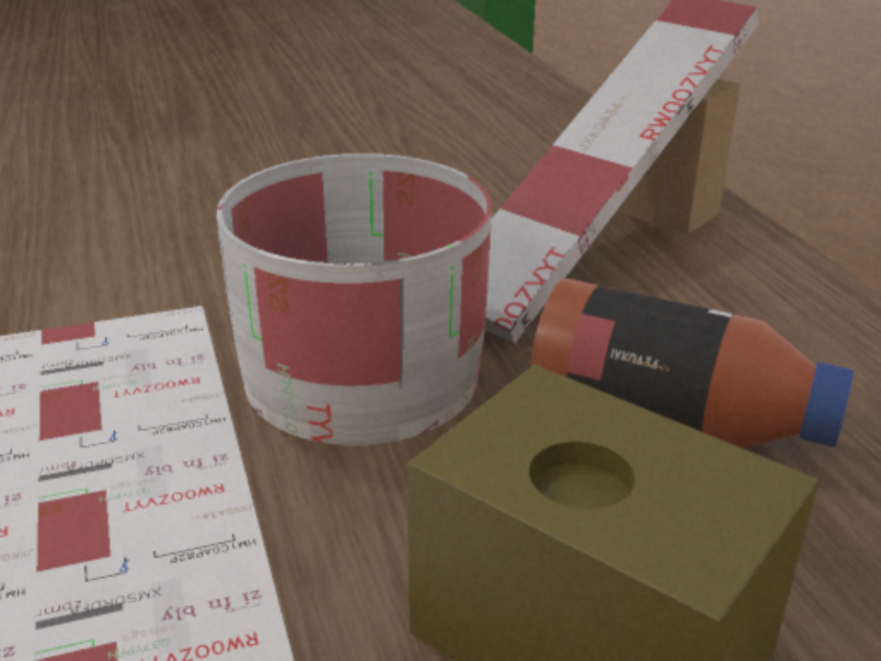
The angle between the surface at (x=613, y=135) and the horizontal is 26 deg.
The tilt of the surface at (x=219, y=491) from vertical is 90 deg.
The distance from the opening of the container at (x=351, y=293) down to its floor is 7.6 centimeters.
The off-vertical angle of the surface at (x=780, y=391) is 30 deg.
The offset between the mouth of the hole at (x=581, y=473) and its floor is 0.8 centimeters.
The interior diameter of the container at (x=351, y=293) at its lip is 10.4 centimeters.
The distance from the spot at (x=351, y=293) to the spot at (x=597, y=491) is 12.2 centimeters.
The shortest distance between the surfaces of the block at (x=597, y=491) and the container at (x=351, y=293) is 6.1 centimeters.
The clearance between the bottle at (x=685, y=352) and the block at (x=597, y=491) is 5.7 centimeters.
